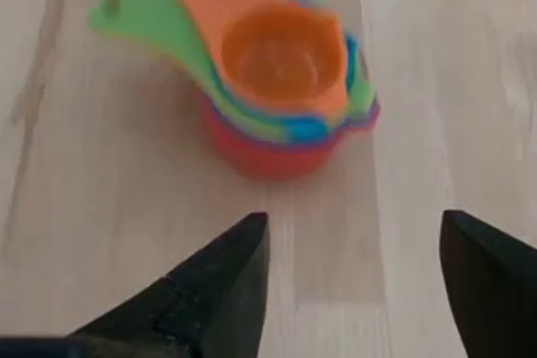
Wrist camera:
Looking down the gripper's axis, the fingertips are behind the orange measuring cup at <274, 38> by 153 millimeters.
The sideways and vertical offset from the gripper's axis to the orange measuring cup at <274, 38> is 24 millimeters left and 16 millimeters up.
